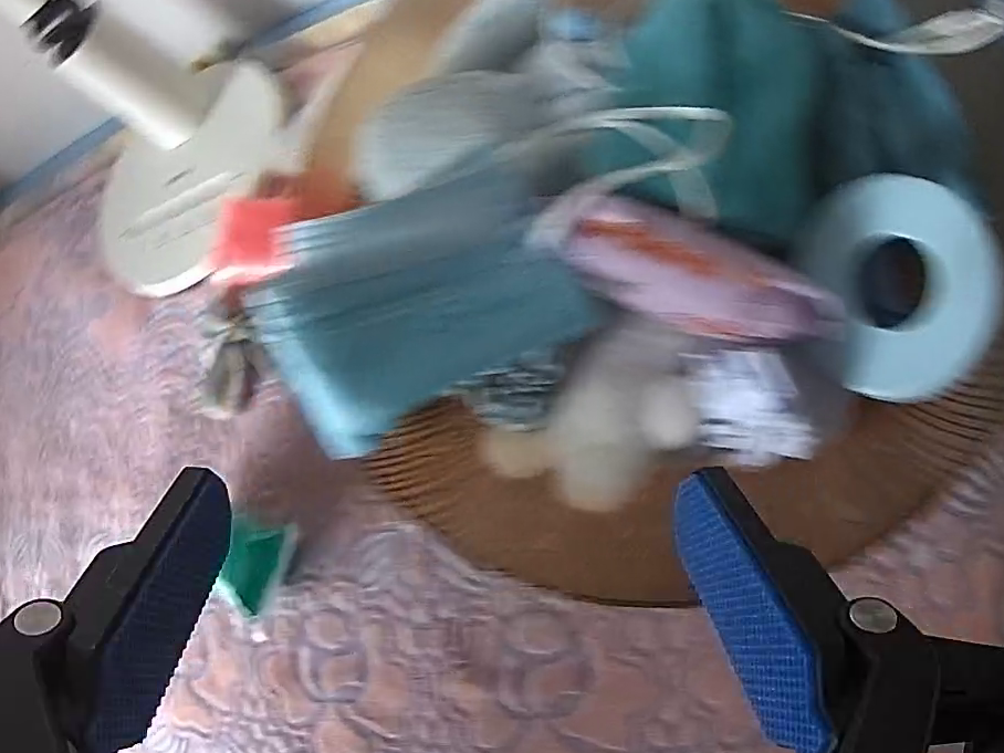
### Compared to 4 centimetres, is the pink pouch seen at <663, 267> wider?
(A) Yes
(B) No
(B) No

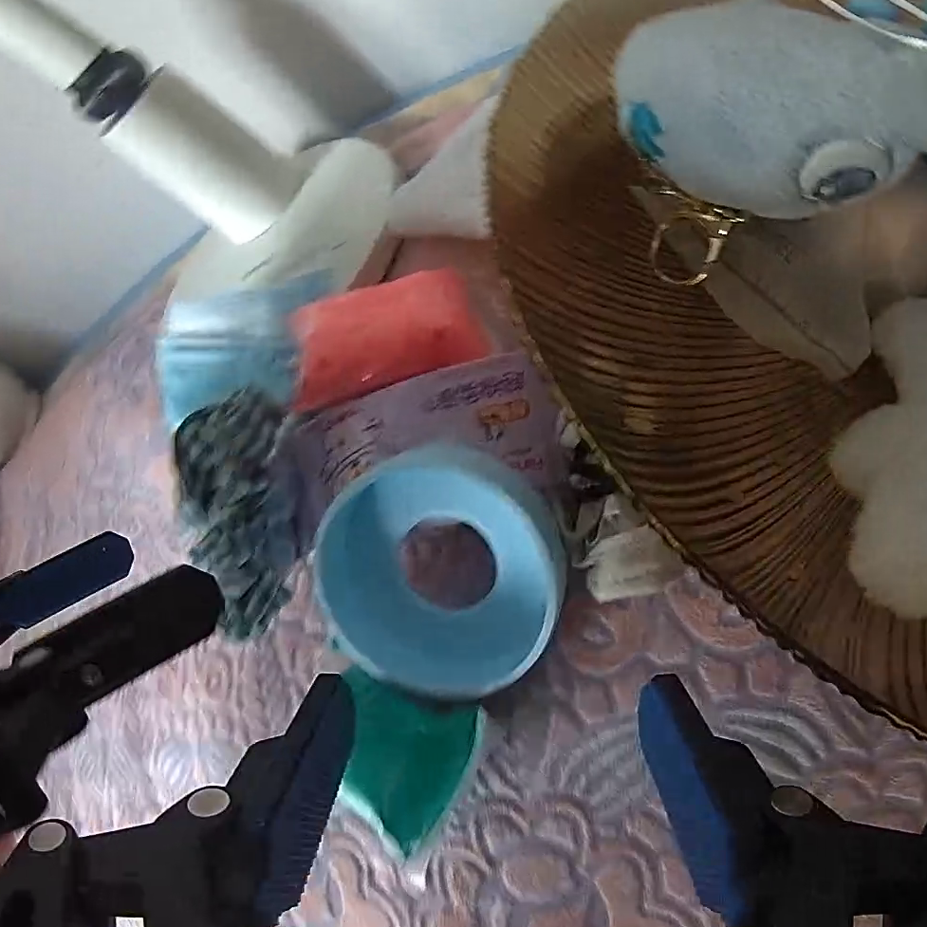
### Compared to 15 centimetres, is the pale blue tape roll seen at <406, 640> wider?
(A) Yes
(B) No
(B) No

